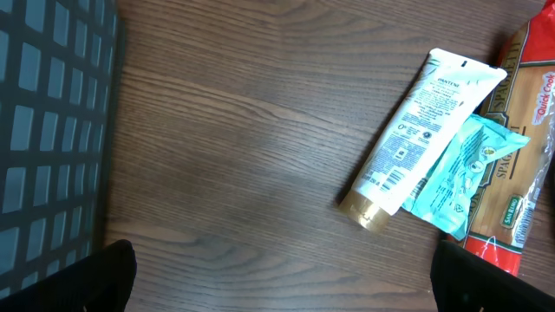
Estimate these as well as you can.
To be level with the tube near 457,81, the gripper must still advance 22.2 cm.
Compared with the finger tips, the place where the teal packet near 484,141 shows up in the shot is higher.
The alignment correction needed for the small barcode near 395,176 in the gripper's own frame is 11.4 cm right and 6.4 cm down.
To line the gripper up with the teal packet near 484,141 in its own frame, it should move 20.5 cm right and 3.6 cm down.
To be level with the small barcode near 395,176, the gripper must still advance 16.5 cm.
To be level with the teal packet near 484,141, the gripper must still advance 18.6 cm.
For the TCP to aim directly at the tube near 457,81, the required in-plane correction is 18.4 cm right and 1.6 cm up.
